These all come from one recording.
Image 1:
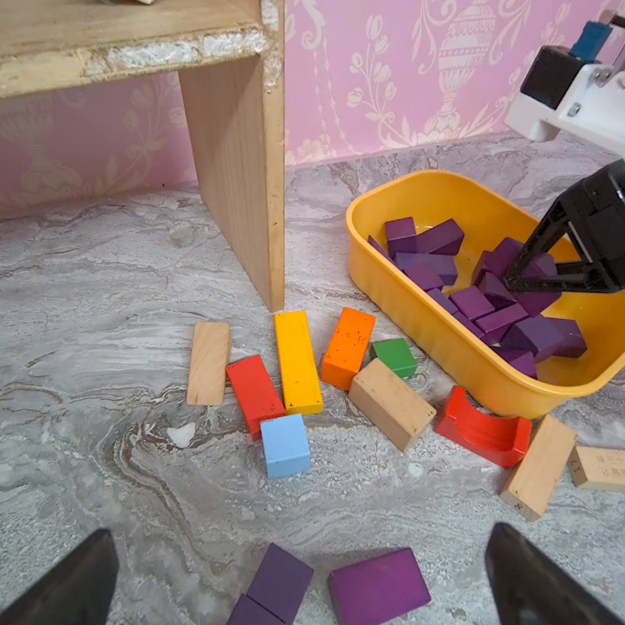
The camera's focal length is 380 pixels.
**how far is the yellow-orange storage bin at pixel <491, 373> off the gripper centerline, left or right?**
Right: 13.5 centimeters.

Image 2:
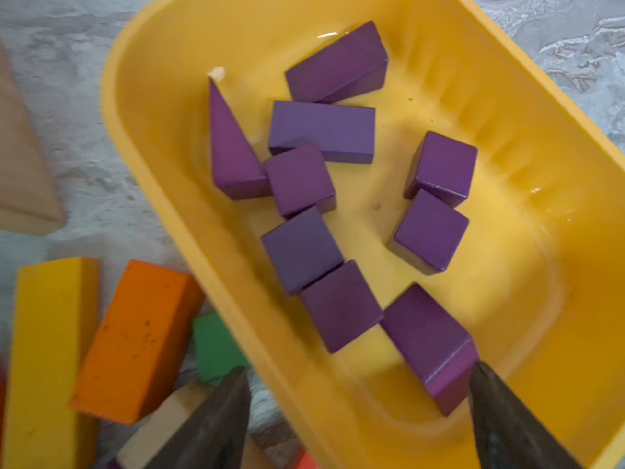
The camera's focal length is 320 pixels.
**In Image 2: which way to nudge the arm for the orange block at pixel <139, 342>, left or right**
Left.

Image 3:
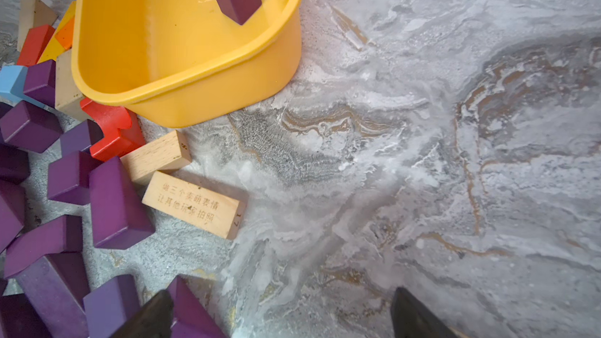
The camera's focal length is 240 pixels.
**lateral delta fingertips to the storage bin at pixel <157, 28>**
Left: 12.6 centimeters.

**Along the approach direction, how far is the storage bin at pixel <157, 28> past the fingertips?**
21.6 centimeters.

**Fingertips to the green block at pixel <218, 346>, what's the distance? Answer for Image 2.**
9.3 centimeters.

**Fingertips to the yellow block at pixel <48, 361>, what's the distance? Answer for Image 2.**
15.5 centimeters.

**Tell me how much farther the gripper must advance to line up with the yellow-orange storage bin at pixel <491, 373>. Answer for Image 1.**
16.7 centimeters.

